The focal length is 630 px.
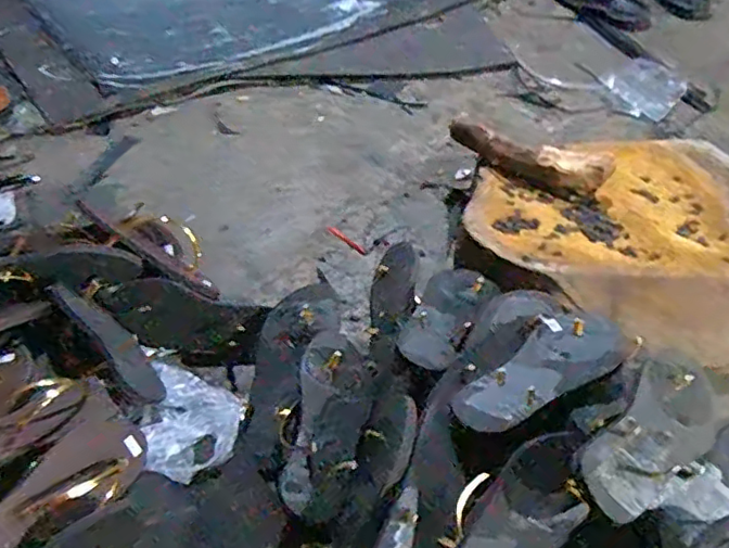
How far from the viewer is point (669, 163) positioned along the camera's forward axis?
42.99 inches

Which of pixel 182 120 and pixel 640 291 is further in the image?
pixel 182 120

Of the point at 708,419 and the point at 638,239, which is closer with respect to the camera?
the point at 708,419

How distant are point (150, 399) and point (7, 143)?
0.671 meters

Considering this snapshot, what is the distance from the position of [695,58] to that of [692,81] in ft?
0.218

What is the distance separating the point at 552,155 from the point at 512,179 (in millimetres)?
70

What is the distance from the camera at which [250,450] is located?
71.3 centimetres

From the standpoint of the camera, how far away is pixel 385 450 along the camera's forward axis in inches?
25.97

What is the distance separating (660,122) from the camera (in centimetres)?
132.7

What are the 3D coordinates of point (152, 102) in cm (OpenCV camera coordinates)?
(-41.7, -33.2, 124.3)

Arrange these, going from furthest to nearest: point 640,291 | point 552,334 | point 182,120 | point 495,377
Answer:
point 182,120, point 640,291, point 552,334, point 495,377

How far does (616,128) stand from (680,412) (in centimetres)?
84.5

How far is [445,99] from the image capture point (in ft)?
4.348

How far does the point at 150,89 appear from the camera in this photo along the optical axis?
4.089ft

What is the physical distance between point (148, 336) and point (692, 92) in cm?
118.4

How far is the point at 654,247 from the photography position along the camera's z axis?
94.7 cm

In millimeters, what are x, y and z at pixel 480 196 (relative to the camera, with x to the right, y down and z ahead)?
(180, -118, 1016)

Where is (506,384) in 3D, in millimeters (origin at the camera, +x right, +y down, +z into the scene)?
(147, 117, 658)

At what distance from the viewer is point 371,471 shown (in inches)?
25.78

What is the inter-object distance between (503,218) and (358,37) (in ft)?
2.311

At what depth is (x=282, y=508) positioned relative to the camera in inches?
25.86

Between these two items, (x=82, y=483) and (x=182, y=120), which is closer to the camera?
(x=82, y=483)

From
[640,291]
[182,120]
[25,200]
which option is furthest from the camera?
[182,120]
